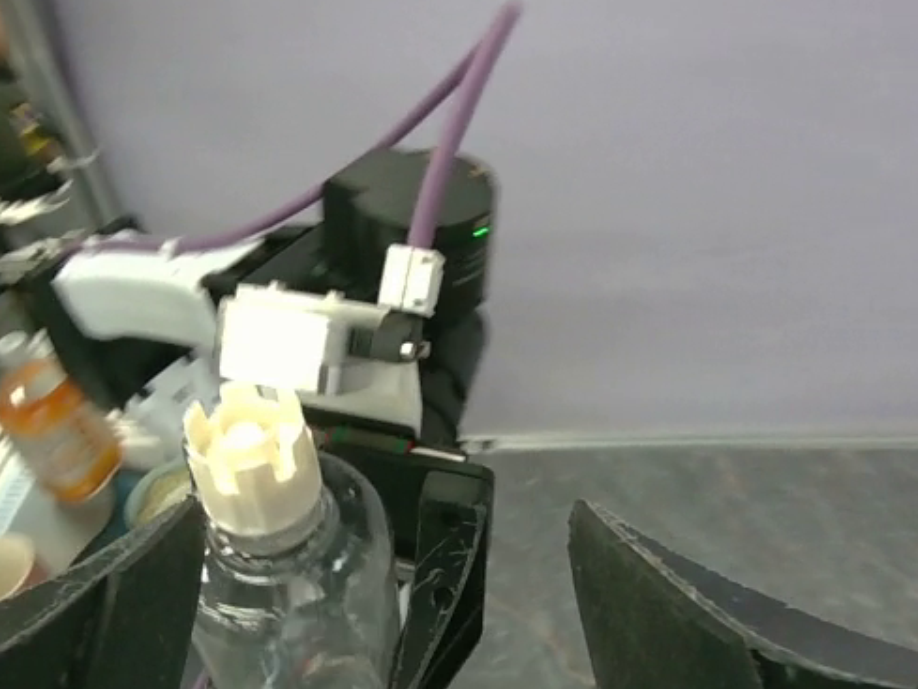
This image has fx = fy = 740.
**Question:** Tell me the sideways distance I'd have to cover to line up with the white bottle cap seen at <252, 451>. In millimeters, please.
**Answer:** Left: 31 mm.

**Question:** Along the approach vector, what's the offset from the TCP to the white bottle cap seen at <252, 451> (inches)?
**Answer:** ~1.0 in.

